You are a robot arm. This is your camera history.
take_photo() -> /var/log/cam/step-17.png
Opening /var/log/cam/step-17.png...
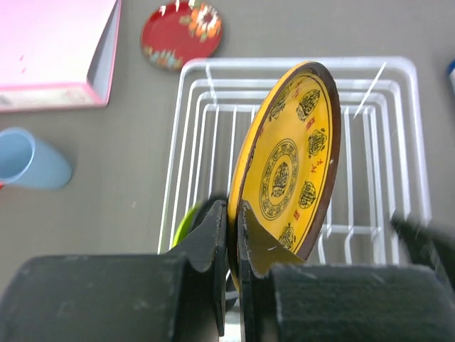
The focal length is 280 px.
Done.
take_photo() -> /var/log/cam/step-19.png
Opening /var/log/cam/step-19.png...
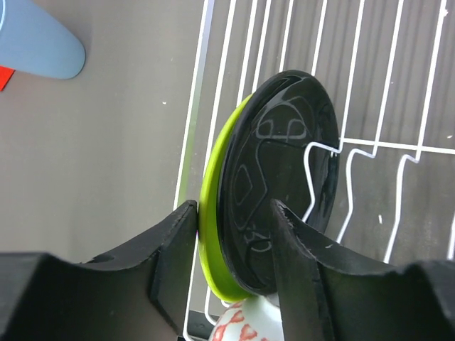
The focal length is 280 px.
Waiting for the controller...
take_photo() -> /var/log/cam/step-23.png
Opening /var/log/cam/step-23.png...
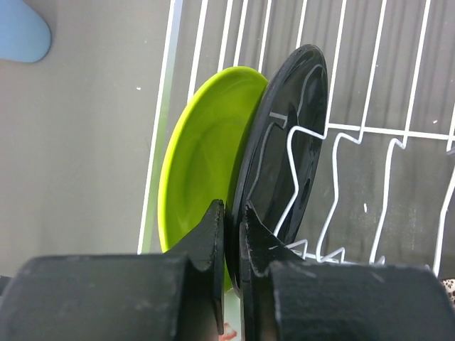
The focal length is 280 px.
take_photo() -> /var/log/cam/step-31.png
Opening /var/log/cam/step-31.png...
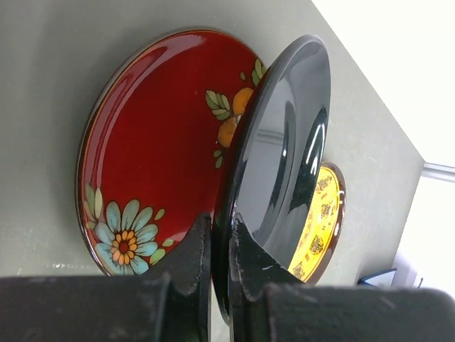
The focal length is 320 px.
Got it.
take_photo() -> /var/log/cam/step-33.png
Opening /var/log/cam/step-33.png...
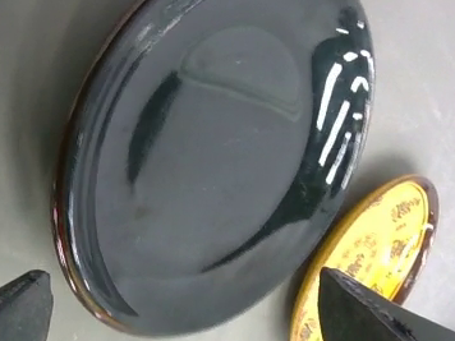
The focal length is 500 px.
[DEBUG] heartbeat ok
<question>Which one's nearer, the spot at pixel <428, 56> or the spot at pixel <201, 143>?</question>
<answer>spot at pixel <201, 143></answer>
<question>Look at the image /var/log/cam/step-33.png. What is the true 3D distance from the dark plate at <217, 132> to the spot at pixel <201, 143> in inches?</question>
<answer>0.3</answer>
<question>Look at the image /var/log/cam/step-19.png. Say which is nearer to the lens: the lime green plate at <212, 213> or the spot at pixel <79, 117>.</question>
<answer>lime green plate at <212, 213></answer>
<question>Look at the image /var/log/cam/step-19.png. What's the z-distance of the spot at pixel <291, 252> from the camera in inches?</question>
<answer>3.7</answer>
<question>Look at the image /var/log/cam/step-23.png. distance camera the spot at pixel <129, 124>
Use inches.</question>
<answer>11.6</answer>
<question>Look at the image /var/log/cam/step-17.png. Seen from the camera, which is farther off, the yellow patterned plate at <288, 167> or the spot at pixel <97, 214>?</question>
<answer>spot at pixel <97, 214></answer>
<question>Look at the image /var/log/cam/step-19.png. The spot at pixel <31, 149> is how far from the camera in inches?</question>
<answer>14.7</answer>
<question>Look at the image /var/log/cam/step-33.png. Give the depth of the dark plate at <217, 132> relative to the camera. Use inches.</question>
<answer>7.8</answer>
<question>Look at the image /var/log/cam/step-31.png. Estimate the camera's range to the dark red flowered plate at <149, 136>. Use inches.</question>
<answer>6.5</answer>
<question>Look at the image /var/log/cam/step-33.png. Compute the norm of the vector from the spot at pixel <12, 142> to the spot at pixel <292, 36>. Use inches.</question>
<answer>4.5</answer>
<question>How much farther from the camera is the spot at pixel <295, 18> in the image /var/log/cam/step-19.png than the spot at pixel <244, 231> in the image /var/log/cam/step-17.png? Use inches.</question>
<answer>6.8</answer>
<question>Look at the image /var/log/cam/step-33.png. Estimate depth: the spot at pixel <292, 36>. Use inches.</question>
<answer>7.9</answer>
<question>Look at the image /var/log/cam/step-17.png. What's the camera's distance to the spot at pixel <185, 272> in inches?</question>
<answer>1.4</answer>
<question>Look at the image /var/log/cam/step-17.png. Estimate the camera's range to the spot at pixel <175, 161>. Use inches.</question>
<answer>18.7</answer>
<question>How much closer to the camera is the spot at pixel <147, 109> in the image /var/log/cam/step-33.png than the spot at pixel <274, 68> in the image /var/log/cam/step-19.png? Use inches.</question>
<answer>4.3</answer>
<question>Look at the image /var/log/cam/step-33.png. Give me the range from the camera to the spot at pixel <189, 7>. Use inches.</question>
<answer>6.5</answer>
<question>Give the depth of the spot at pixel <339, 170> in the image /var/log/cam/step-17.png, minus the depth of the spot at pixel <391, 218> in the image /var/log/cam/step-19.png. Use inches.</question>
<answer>7.9</answer>
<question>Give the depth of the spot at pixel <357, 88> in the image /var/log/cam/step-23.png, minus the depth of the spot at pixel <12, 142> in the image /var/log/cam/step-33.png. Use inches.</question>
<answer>3.7</answer>
